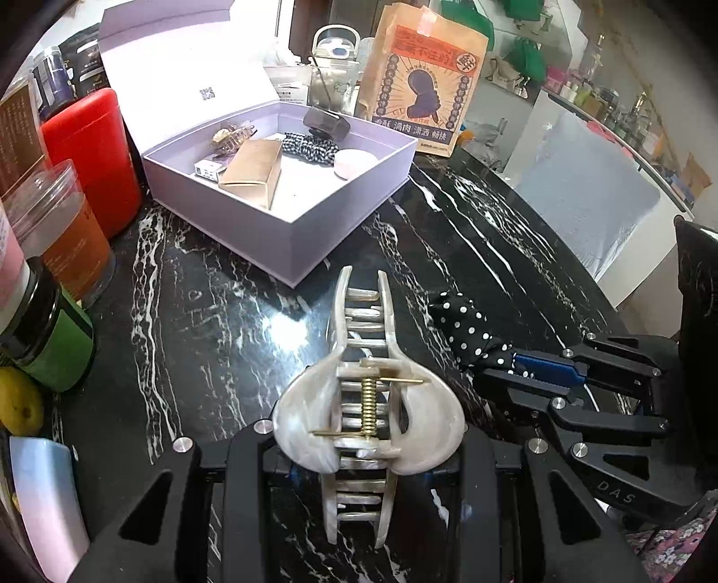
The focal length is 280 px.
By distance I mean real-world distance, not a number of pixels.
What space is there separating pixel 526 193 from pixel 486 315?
2.584ft

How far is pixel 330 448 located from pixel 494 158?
2121 millimetres

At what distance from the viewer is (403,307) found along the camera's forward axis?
204mm

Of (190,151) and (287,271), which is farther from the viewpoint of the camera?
(190,151)

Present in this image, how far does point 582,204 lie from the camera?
600mm

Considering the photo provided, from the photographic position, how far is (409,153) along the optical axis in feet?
0.892

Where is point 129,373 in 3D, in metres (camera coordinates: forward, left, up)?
(0.136, 0.156, -0.048)

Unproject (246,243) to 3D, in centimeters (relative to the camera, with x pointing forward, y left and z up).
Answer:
(19.0, 8.3, 4.5)

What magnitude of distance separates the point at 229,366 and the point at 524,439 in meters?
0.208

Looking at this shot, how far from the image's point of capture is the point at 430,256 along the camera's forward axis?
0.242 meters

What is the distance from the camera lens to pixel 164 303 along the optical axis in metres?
0.171

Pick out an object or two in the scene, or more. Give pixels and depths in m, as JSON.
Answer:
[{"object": "open lilac cardboard gift box", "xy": [314, 224], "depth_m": 0.178}]

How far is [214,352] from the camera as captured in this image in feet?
0.523

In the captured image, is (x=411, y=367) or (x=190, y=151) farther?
(x=190, y=151)

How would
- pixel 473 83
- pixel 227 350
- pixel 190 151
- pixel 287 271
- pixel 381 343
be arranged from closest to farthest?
pixel 381 343
pixel 227 350
pixel 287 271
pixel 190 151
pixel 473 83

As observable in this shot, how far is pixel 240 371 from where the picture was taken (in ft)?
0.512

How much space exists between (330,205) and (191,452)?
0.551 feet

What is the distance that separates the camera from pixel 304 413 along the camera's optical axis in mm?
68
